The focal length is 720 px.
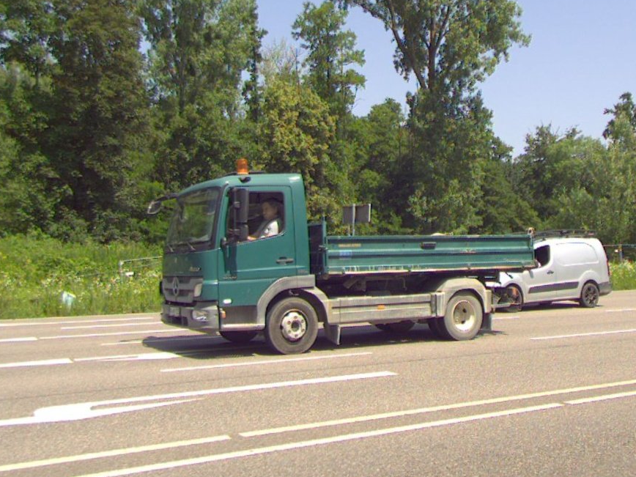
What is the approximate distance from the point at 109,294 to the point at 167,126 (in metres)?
30.8

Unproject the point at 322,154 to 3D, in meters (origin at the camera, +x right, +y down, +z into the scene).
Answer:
(0.33, -5.44, 48.76)

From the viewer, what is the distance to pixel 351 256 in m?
10.7

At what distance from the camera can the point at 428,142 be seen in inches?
2306

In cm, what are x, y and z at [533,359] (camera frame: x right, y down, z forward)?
(258, 139, 859)

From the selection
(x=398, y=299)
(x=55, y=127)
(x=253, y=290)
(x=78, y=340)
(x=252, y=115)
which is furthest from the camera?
(x=252, y=115)

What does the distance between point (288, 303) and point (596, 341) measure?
442cm

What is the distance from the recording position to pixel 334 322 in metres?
10.5

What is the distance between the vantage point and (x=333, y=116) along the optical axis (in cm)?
5612

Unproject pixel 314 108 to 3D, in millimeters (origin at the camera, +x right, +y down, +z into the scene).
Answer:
(-188, -8450, 48584)

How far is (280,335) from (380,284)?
1812 millimetres

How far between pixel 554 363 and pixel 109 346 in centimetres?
647

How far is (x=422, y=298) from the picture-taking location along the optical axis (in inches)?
438

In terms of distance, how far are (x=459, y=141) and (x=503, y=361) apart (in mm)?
51081

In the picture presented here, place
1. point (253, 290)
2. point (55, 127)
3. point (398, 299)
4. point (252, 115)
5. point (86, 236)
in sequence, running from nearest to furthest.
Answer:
point (253, 290), point (398, 299), point (86, 236), point (55, 127), point (252, 115)

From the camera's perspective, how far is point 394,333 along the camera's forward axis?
12031 millimetres

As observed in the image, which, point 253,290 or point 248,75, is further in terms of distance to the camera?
point 248,75

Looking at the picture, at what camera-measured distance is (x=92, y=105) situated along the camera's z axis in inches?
1387

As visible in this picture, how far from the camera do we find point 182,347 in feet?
34.8

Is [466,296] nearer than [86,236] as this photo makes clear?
Yes

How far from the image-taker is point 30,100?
110 ft

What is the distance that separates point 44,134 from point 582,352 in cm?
3045

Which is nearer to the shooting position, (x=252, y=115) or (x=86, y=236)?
(x=86, y=236)
